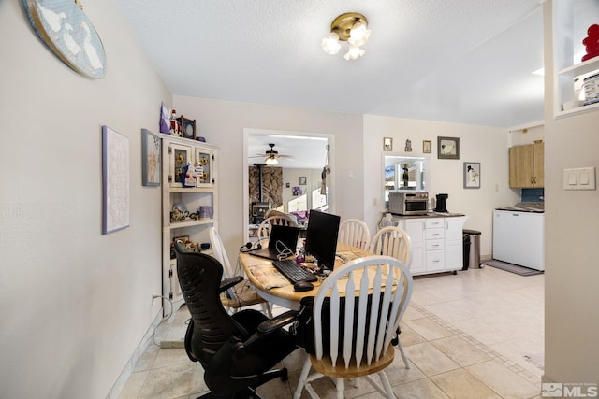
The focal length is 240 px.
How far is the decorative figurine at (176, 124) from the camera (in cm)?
259.0
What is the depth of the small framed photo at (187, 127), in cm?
277.5
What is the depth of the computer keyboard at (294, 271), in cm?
153.8
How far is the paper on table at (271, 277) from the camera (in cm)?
149.1
